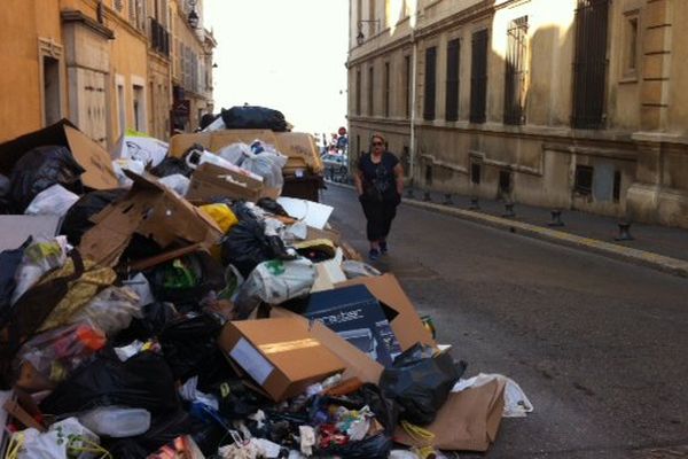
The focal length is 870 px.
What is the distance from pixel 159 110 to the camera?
24.9 meters

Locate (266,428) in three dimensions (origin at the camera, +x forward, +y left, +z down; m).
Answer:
(3.97, 0.35, 0.90)

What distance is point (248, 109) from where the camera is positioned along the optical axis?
10.8 metres

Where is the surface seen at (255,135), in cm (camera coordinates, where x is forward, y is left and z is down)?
(988, 100, -106)

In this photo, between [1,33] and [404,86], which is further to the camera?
[404,86]

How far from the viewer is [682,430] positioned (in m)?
4.44

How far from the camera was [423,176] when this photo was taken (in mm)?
26594

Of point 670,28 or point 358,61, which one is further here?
point 358,61

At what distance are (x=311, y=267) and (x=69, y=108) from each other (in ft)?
27.3

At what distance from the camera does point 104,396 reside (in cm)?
376

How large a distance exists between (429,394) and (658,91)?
32.5 feet

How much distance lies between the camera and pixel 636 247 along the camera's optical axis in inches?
432

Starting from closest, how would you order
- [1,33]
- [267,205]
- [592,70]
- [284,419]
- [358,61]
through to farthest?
1. [284,419]
2. [267,205]
3. [1,33]
4. [592,70]
5. [358,61]

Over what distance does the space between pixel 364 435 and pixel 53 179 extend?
354 cm

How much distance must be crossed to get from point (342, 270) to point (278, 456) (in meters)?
2.36

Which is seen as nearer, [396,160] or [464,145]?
[396,160]

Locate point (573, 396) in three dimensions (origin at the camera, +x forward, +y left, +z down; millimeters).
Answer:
(5008, -1317, 956)

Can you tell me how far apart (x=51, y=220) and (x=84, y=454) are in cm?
230

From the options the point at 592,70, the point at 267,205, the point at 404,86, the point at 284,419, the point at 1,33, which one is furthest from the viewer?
the point at 404,86

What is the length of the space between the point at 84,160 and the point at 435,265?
4347mm

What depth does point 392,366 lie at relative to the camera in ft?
15.3

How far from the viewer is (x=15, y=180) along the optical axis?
6418 mm

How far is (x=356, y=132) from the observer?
127 feet
